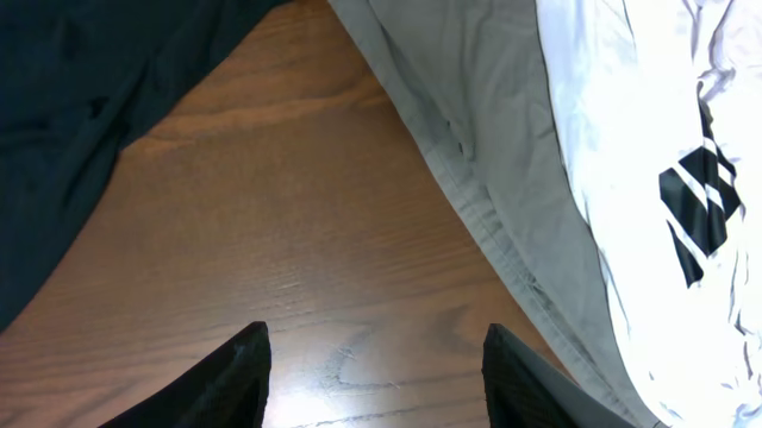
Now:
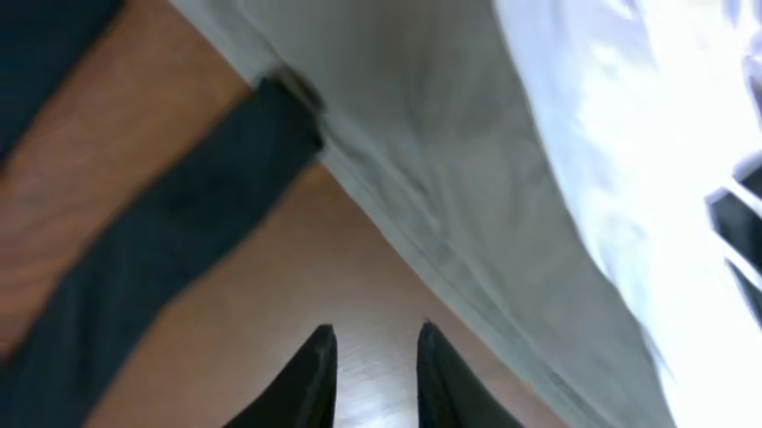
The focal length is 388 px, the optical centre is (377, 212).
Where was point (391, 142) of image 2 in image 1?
[441, 87]
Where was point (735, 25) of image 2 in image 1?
[692, 59]
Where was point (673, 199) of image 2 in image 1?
[636, 167]
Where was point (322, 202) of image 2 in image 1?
[378, 122]
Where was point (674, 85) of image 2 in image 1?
[649, 89]
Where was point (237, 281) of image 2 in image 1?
[295, 170]
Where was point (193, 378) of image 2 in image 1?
[237, 245]
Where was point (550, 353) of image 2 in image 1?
[533, 267]
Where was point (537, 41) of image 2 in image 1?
[561, 38]
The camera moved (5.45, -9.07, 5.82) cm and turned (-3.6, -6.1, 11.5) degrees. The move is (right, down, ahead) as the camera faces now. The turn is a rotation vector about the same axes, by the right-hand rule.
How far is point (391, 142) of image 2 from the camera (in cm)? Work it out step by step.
In image 1: (441, 87)
Lens distortion: small
Without the rotation = (441, 87) rotated by (3.6, 6.1, -11.5) degrees = (456, 42)
Shift in y = 42 - 142 = -100 px
Pixels from centre = 42 - 212 = -170 px
Depth = (focal length * move down - pixels from centre * move ahead) / shift = (388 * (-9.07) - (-170) * 5.82) / (-100) = (-3519.16 - (-989.4)) / (-100) = -2529.76 / (-100) = 25.3 cm
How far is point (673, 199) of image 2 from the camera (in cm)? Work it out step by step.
In image 1: (636, 167)
Lens distortion: small
Without the rotation = (636, 167) rotated by (3.6, 6.1, -11.5) degrees = (686, 77)
Shift in y = 77 - 199 = -122 px
Pixels from centre = 77 - 212 = -135 px
Depth = (focal length * move down - pixels from centre * move ahead) / shift = (388 * (-9.07) - (-135) * 5.82) / (-122) = (-3519.16 - (-785.7)) / (-122) = -2733.46 / (-122) = 22.4 cm
